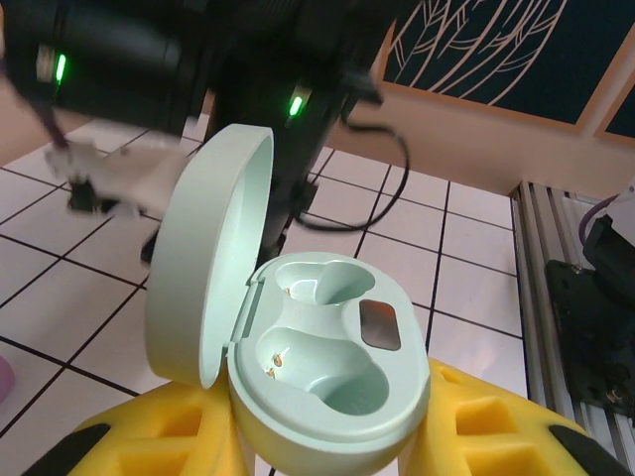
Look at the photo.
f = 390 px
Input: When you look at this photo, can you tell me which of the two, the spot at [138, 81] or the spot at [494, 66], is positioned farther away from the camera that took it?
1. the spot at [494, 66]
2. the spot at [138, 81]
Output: 1. the spot at [494, 66]
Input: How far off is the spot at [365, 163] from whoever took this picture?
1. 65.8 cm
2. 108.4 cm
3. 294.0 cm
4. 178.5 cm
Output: 1. 65.8 cm
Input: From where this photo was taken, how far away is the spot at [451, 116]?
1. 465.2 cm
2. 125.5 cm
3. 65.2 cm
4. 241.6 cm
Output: 3. 65.2 cm
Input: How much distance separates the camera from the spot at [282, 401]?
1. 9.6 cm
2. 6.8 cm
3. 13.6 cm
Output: 2. 6.8 cm
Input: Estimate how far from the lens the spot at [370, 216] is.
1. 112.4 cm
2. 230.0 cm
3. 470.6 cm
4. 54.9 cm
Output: 4. 54.9 cm
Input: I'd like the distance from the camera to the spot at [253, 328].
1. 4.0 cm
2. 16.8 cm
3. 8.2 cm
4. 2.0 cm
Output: 3. 8.2 cm
